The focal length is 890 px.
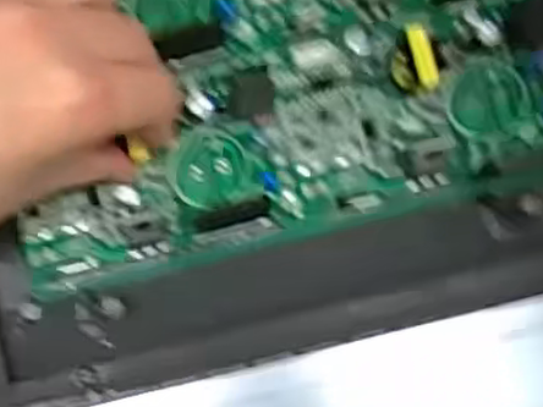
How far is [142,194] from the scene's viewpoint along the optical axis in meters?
0.344

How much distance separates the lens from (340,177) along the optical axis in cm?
35.3

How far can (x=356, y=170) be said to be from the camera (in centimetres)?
35.5

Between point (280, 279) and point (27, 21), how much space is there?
5.85 inches

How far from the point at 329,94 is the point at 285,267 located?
7.0 centimetres

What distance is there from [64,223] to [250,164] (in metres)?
0.077

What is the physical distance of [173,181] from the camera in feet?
1.135

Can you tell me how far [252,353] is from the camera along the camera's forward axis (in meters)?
0.342

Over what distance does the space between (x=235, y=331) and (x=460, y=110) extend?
0.401ft

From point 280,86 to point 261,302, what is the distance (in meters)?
0.085

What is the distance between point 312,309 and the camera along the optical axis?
0.346 m

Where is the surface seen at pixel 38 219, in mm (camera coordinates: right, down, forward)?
(-91, 6, 340)

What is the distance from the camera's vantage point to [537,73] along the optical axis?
36.3cm

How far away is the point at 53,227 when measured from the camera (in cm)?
34.0

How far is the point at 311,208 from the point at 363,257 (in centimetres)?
2.7

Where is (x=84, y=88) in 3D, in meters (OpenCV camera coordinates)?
(-0.053, -0.033, 0.248)

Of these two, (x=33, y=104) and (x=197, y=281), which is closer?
(x=33, y=104)

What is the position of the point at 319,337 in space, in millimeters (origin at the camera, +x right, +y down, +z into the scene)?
(18, 52, 345)

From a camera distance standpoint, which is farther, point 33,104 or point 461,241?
point 461,241

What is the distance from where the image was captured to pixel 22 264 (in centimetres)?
33.6

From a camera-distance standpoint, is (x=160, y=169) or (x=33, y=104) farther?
(x=160, y=169)
